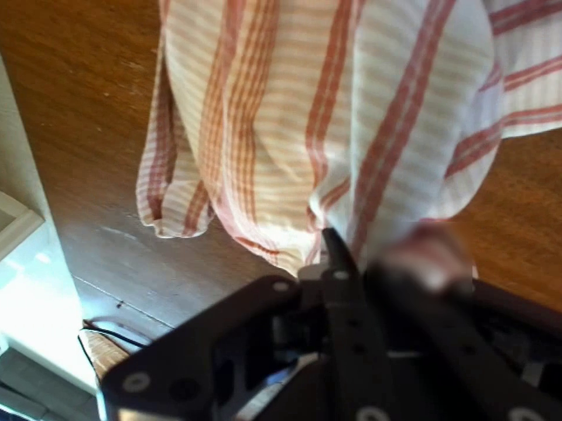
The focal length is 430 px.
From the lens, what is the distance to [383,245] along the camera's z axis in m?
0.15

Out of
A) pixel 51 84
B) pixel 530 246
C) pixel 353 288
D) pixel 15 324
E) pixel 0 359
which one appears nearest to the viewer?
pixel 353 288

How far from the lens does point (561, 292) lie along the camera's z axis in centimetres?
28.9

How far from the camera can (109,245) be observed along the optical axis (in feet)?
1.65

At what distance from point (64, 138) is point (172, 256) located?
0.16 m

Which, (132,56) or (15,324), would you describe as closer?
(132,56)

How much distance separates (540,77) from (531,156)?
53 millimetres

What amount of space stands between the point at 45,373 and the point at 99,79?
16.430 feet

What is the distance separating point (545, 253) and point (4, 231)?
254.1cm

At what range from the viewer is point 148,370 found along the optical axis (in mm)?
87

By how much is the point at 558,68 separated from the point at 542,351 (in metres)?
0.14

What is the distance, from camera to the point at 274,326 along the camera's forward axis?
0.12 metres

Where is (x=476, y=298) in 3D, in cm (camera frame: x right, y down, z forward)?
(5.2, 2.4, 11.7)

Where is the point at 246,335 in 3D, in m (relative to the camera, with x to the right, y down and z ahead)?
(-0.008, 0.030, 0.103)

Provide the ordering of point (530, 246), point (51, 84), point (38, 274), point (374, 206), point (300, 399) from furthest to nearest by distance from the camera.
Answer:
1. point (38, 274)
2. point (51, 84)
3. point (530, 246)
4. point (374, 206)
5. point (300, 399)

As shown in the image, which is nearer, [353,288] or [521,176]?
[353,288]

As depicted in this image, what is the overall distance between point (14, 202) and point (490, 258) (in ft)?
8.45

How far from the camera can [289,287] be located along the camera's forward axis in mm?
120

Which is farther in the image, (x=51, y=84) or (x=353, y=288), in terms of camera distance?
(x=51, y=84)

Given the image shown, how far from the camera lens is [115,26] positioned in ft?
0.94

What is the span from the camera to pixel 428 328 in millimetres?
96

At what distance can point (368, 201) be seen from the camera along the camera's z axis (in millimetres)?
149

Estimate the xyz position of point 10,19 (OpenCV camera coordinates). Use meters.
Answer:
(-0.206, -0.146, 0.320)
